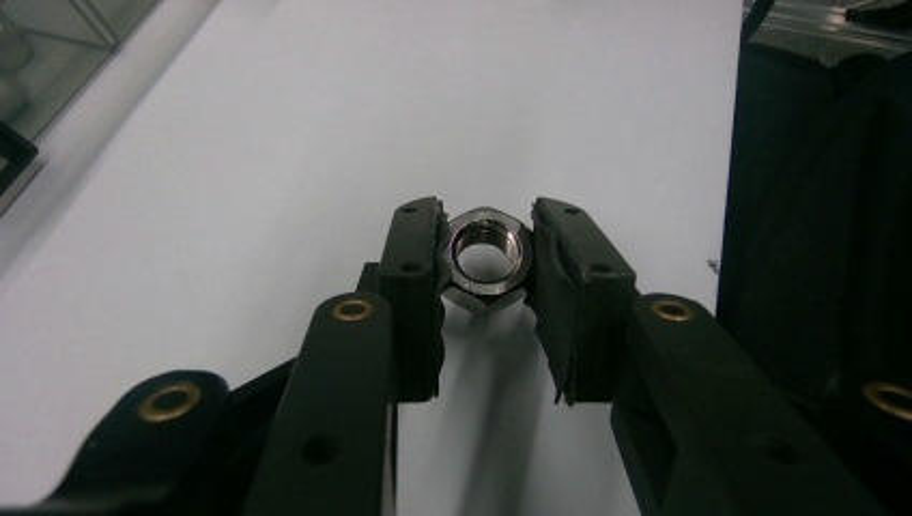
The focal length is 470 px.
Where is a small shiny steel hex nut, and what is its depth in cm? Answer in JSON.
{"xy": [482, 226], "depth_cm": 10.3}
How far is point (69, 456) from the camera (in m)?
0.106
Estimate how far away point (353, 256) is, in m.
0.124
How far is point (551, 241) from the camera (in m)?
0.094
